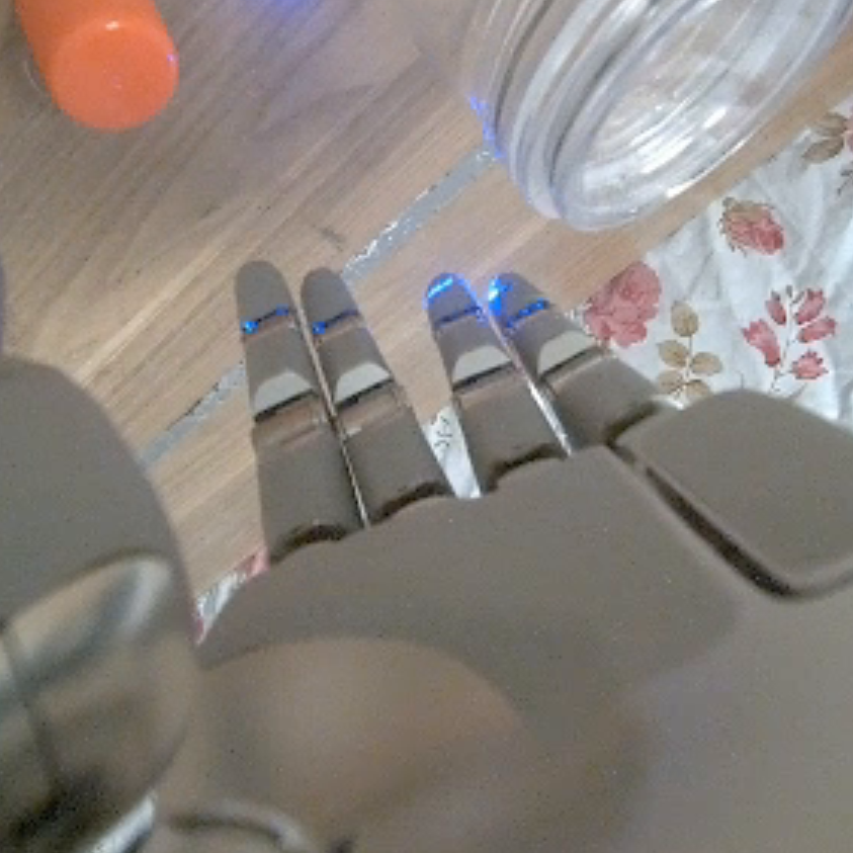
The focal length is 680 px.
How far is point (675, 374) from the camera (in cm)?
47.5
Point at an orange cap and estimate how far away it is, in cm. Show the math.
Location: (98, 28)
Edges: (34, 61), (156, 6)
Size in the image = √((156 - 34)² + (61 - 6)²) = 134 px
Physical size ≈ 2.5 cm
Distance from the camera = focal length · physical size / size in the image = 680 · 2.5 / 134 = 12.7 cm
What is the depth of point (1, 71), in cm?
15.2
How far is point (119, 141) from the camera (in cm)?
18.3
